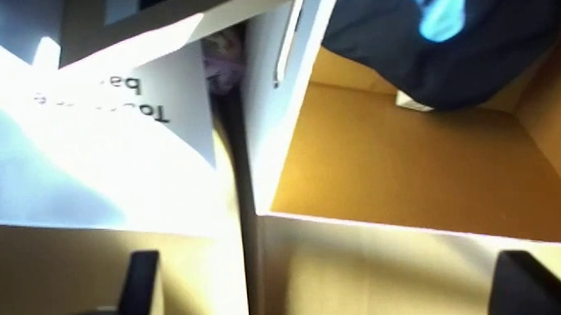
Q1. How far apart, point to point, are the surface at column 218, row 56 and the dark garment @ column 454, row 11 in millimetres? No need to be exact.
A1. 243

